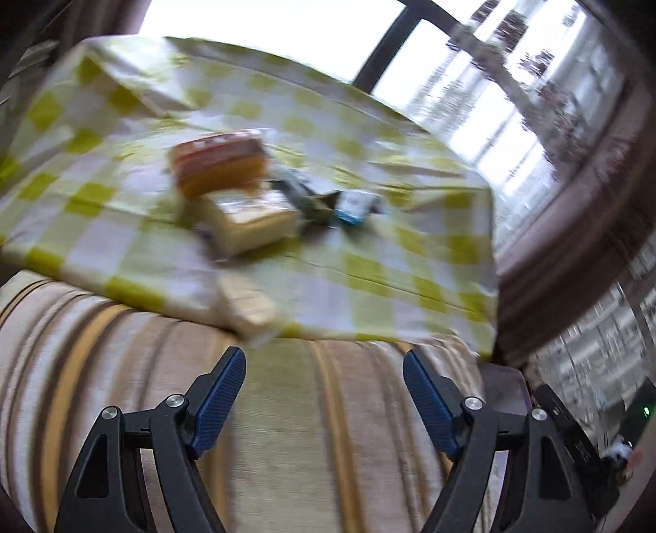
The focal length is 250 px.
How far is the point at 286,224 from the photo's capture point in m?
0.247

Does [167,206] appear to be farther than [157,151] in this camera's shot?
No

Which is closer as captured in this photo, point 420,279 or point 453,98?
point 420,279

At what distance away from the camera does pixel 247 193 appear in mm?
232

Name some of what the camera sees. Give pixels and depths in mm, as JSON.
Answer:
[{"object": "checked cloth", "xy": [369, 267], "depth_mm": 310}, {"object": "striped cushion", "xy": [286, 451], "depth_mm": 108}]

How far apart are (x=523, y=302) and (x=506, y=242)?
0.333 metres

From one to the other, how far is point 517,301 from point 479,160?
756 millimetres

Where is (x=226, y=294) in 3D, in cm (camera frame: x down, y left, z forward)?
(0.9, 6.9, 17.1)

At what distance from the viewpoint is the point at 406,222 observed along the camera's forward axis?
43.5 cm

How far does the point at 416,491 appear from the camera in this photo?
107 millimetres

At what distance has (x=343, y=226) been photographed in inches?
13.36

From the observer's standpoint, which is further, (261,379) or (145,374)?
(261,379)

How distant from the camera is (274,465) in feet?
0.325

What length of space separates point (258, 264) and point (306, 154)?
0.284m

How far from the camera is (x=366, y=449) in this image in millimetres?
123

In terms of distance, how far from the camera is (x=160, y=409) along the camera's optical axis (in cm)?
6.1

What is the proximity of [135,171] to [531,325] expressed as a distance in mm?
1931

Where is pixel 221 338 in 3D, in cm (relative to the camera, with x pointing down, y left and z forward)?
(3.9, 7.1, 16.4)
